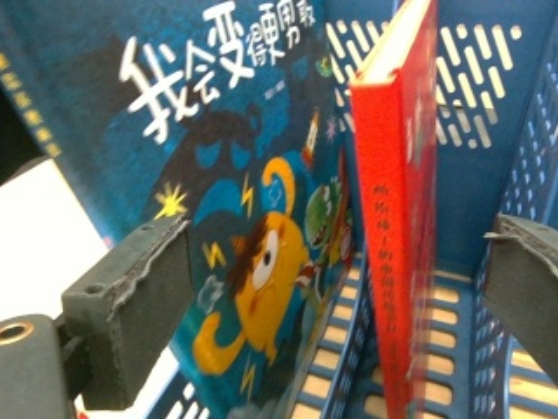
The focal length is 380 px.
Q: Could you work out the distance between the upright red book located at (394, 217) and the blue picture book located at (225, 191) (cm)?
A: 9.3 cm
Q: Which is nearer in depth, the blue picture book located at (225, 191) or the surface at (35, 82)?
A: the surface at (35, 82)
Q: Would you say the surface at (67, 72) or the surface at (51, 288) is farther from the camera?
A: the surface at (51, 288)
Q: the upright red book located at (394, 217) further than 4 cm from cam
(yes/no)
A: yes
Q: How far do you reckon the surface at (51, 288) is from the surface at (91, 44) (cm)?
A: 35.4 cm
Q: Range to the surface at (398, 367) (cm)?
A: 14.2 cm
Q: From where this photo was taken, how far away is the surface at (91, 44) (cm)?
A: 11.3 cm
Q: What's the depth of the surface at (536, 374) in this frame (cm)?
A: 26.5 cm
